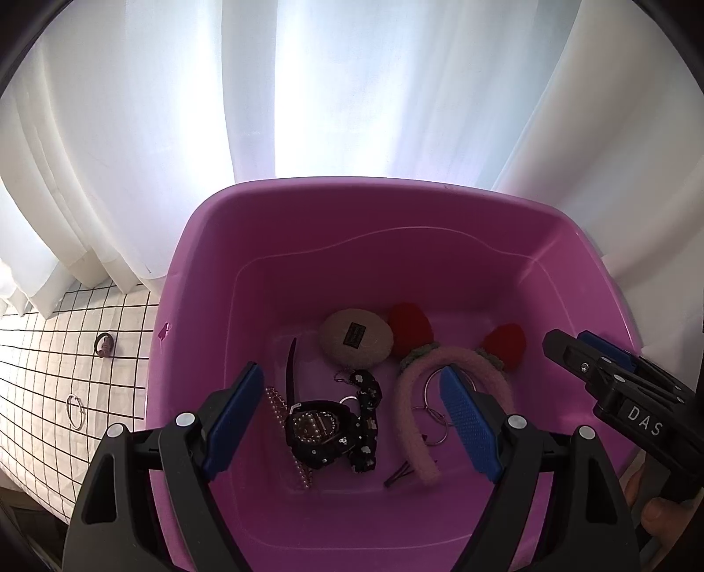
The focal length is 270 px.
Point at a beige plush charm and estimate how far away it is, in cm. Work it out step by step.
Pixel: (355, 338)
Endpoints: (319, 339), (393, 339)
Span in pixels = 393 - 319 = 74 px
True span ≈ 7.9 cm
Depth = focal length × true span / span in pixels = 270 × 7.9 / 74 = 28.8 cm
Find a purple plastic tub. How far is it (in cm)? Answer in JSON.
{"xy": [267, 257], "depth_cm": 21.4}
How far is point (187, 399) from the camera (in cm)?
10.9
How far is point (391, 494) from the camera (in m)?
0.226
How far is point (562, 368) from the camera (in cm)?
22.8
